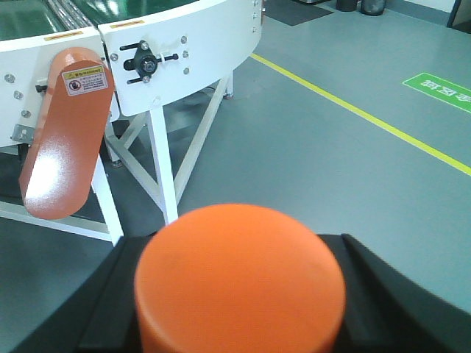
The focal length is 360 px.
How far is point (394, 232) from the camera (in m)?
1.479
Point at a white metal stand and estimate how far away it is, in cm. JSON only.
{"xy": [165, 191], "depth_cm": 118.7}
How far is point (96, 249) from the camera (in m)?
1.363
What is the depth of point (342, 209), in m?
1.498
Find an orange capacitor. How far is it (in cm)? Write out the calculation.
Location: (57, 170)
Edge pixels: (44, 219), (92, 51)
Size in the image = sqrt((92 - 44)^2 + (219 - 51)^2) = 175 px
Physical size ≈ 37.5 cm
Distance = focal length * physical size / size in the image = 360 * 37.5 / 175 = 77.1 cm
